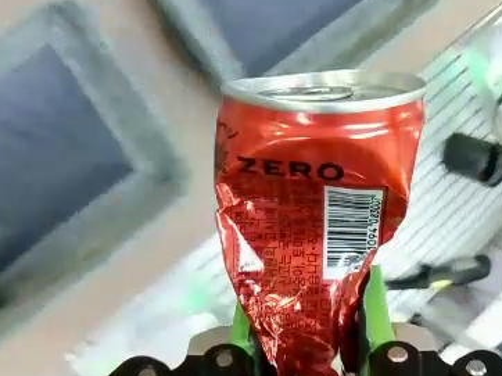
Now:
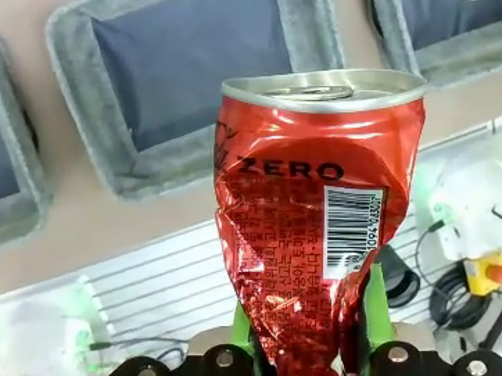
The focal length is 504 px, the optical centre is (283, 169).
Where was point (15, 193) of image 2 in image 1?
[128, 174]
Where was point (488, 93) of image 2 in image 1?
out of view
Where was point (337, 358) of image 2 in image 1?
moved
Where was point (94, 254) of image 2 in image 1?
hidden
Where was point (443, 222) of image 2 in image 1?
out of view
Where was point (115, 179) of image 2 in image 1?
hidden
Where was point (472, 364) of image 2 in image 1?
on the gripper
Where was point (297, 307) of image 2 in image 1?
moved
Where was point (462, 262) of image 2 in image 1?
out of view
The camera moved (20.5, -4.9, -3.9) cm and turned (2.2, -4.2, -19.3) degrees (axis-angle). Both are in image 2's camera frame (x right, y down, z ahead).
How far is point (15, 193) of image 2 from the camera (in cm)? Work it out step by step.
Match in image 1: (128, 174)
Lens distortion: too large to triangulate
Depth by eye ≈ 54.9 cm
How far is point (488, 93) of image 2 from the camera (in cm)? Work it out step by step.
Match in image 1: out of view, so can't triangulate
Depth by eye ≈ 68.5 cm
